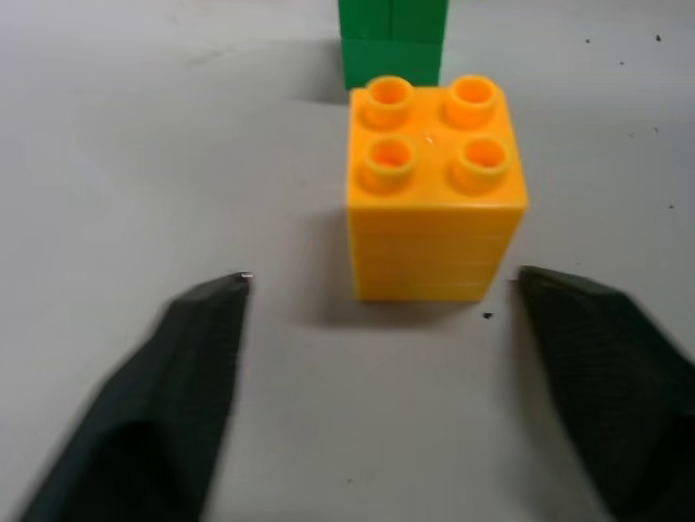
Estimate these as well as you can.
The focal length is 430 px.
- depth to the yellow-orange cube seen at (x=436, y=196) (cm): 7.9
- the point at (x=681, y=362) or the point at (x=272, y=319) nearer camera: point at (x=681, y=362)
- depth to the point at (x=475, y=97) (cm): 8.8
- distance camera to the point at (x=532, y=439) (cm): 8.9
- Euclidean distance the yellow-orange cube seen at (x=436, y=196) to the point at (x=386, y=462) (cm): 5.6
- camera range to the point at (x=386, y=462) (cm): 9.0
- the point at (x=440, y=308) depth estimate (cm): 10.7
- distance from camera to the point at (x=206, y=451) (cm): 7.1
